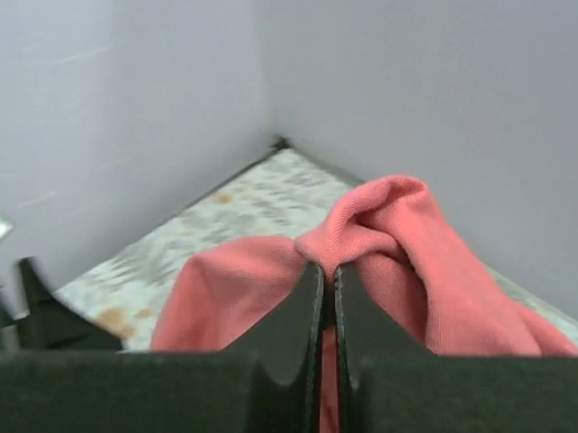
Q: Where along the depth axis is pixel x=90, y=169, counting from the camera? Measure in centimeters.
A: Approx. 85.7 cm.
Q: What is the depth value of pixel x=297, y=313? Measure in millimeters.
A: Approx. 99 mm.
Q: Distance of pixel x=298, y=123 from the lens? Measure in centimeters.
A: Approx. 102.5 cm.
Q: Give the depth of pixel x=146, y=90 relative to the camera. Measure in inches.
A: Approx. 33.7 in.
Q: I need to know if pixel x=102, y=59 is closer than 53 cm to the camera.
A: No.
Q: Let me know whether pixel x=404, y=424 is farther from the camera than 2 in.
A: No.
